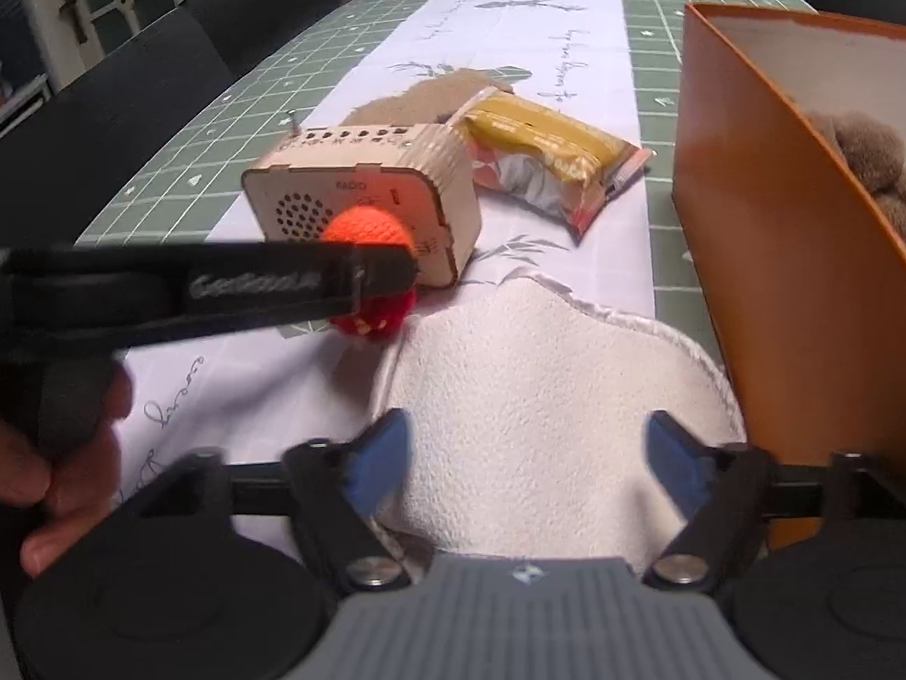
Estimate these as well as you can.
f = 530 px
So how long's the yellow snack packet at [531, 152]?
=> About 0.106 metres
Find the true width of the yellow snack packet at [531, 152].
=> About 0.055 metres
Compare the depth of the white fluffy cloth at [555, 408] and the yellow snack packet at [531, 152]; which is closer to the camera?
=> The white fluffy cloth
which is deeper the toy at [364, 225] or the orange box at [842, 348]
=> The toy
